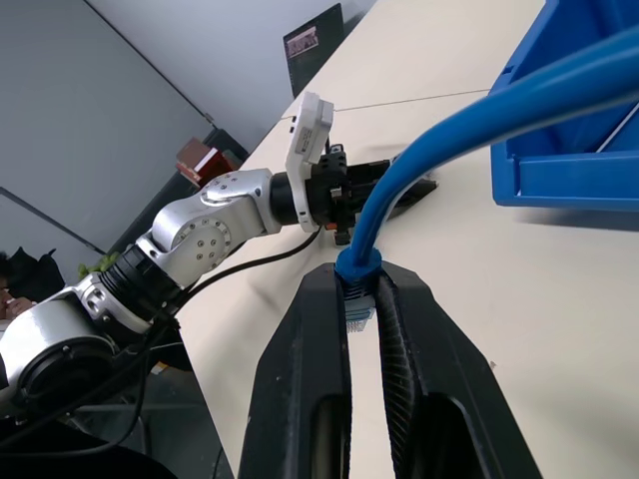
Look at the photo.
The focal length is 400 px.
Which is nearest the camera out of pixel (x=504, y=179) and pixel (x=432, y=182)?
Answer:
pixel (x=504, y=179)
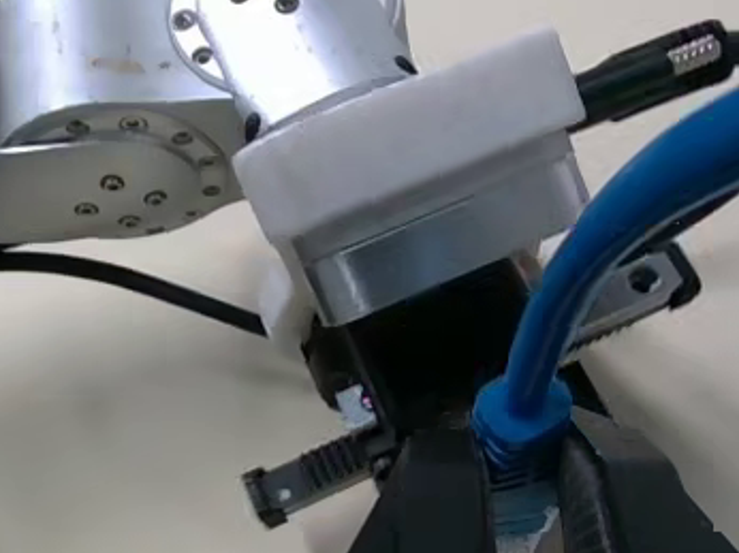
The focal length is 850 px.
Which is nearest the camera out of pixel (x=227, y=314) and pixel (x=552, y=65)?
Answer:
pixel (x=552, y=65)
